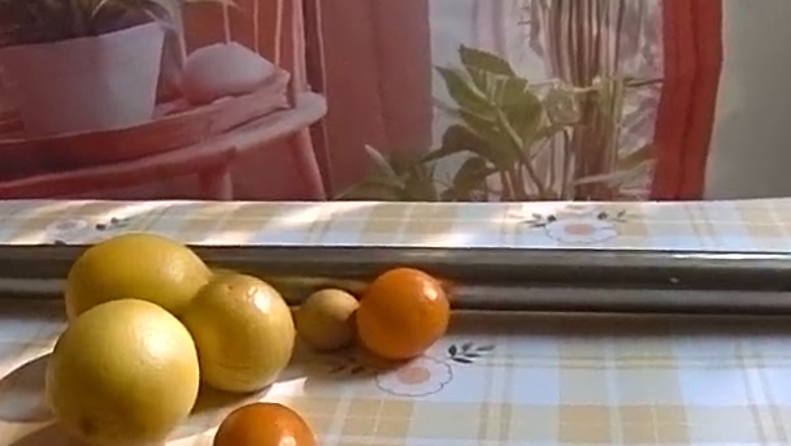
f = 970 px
(1) width check, the yellow-green round fruit located at (122, 369) vs 20 millimeters: is it wider
(yes/no)
Solution: yes
(2) Quick one: depth of the long metal pole located at (491, 281) (mm)?
Solution: Its depth is about 408 millimeters.
